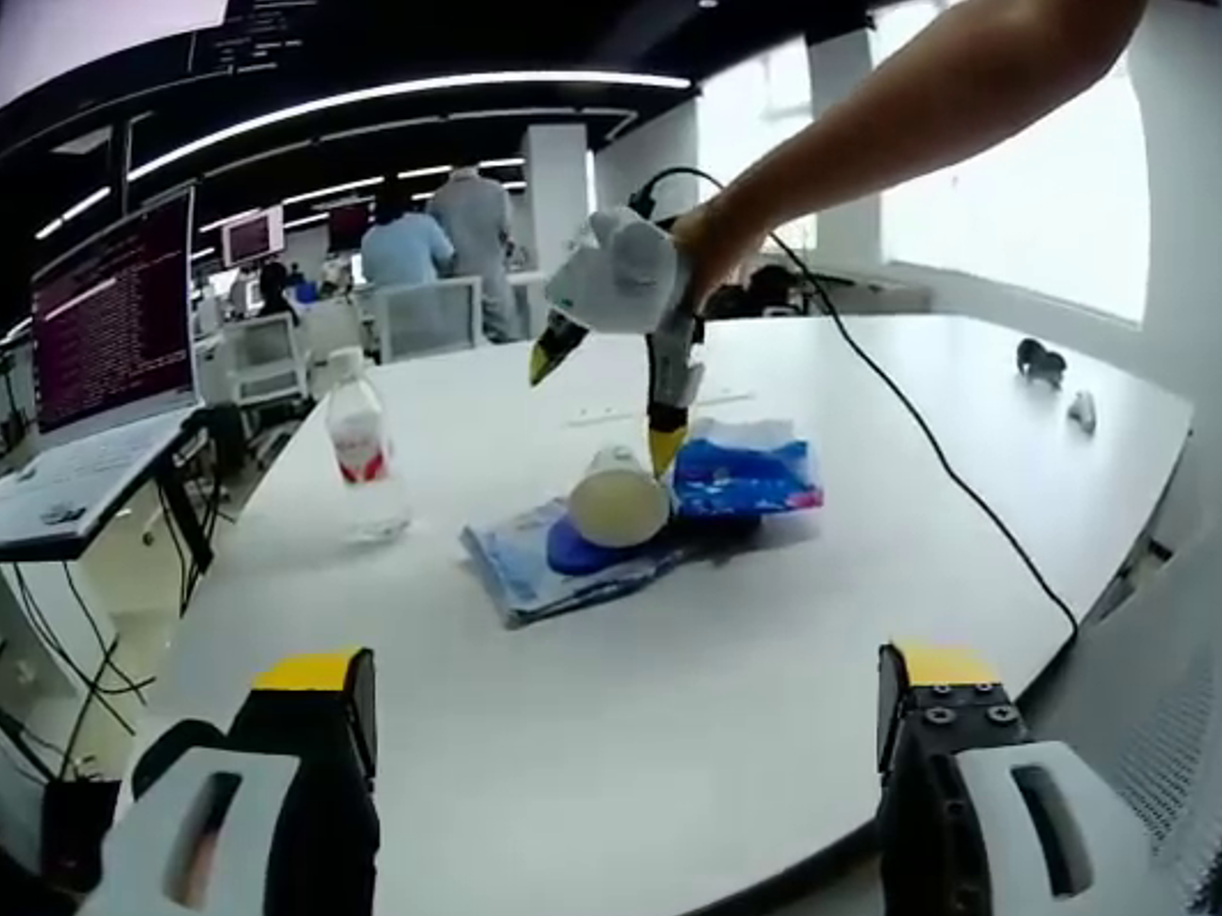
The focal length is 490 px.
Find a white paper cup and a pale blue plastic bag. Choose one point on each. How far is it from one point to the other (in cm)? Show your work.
White paper cup: at (620, 502), depth ≈ 37.5 cm
Pale blue plastic bag: at (525, 560), depth ≈ 37.8 cm
Gap across the image ≈ 8.8 cm
Depth gap = 37.8 − 37.5 = 0.3 cm
Straight-line distance = √(gap across the image² + depth gap²) = √(8.8² + 0.3²) = 8.8 cm
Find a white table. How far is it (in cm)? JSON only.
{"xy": [703, 684], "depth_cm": 26.7}
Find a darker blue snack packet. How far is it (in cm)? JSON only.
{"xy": [744, 472], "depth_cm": 41.4}
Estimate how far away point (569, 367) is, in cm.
94.8
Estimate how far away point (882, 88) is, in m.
0.186
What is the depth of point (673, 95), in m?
4.183
